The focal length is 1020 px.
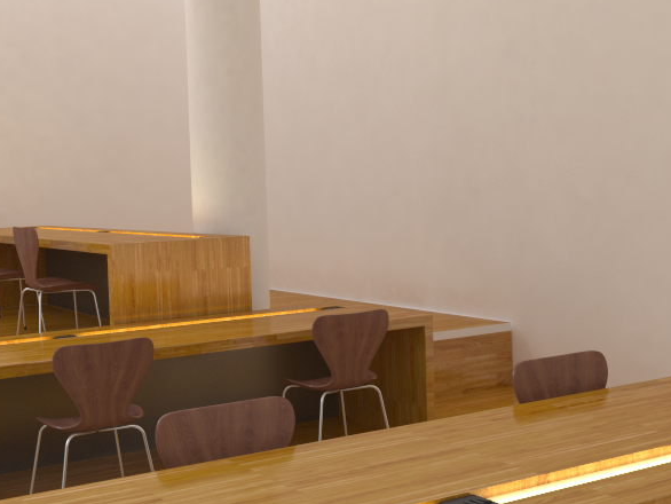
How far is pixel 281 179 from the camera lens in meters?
8.22

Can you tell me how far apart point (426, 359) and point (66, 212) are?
4.49m

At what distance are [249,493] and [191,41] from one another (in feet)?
12.9

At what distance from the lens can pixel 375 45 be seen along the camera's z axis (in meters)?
7.10

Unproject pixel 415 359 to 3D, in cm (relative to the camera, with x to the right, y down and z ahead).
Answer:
(37, 51, 489)

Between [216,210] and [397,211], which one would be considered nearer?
[216,210]

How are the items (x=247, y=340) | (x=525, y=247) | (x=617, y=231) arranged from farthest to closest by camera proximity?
(x=525, y=247)
(x=617, y=231)
(x=247, y=340)

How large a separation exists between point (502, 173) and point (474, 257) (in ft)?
1.88

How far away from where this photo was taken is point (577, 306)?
576 centimetres

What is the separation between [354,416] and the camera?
5.33 m

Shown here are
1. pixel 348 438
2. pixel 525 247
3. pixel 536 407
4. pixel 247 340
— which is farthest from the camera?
pixel 525 247

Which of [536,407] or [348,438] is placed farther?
[536,407]

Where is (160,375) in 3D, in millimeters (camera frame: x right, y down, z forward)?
(-838, 591, 4838)

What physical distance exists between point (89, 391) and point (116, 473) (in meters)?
0.94

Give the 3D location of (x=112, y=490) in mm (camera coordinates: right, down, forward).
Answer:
(-469, 503, 2120)

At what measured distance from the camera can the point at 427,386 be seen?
4836 millimetres

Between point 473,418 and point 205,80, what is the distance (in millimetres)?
3328

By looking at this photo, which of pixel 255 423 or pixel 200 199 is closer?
pixel 255 423

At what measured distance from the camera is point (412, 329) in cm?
489

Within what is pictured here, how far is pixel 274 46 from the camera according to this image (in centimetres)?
818

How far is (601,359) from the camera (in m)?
3.22

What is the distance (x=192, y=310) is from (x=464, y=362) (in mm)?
1788

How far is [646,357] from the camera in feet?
17.7
